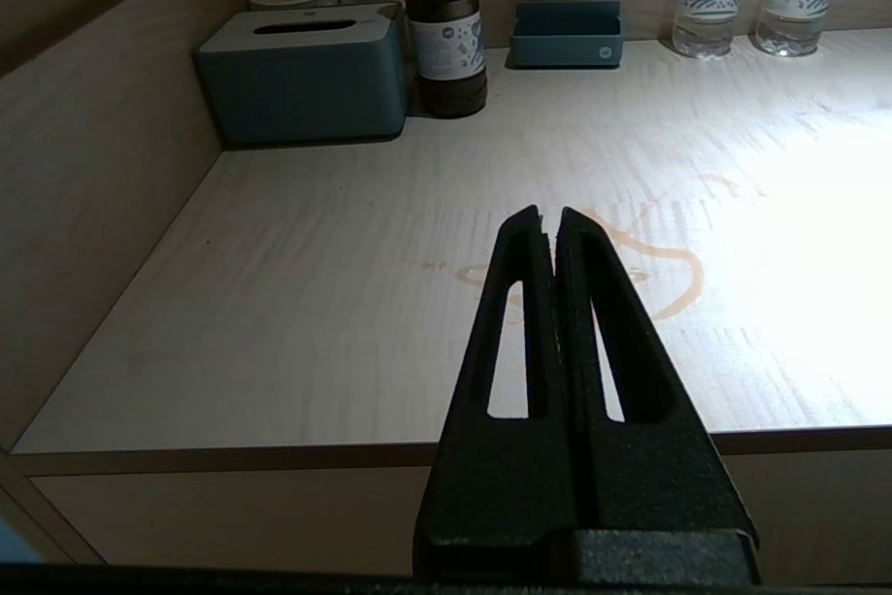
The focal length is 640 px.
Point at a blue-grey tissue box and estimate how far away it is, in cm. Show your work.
Pixel: (299, 67)
Opposite edges: (202, 82), (403, 69)
Span in pixels = √((403 − 202)² + (82 − 69)²) = 201 px
True span ≈ 16.7 cm
Depth = focal length × true span ÷ span in pixels = 640 × 16.7 ÷ 201 = 53.2 cm
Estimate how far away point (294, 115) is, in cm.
54.5
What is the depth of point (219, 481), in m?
0.335
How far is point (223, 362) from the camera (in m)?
0.369
